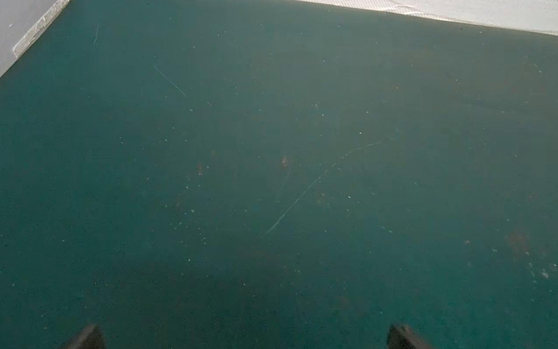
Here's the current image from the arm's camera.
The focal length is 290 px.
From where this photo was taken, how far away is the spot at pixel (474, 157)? 25 centimetres.
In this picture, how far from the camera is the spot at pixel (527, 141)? 27 centimetres from the camera.
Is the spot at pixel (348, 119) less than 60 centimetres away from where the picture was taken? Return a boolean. True
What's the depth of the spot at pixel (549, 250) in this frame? About 21 centimetres from the camera.
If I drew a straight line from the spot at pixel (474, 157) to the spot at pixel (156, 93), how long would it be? Around 26 centimetres.
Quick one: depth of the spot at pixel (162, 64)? 27 centimetres from the camera.
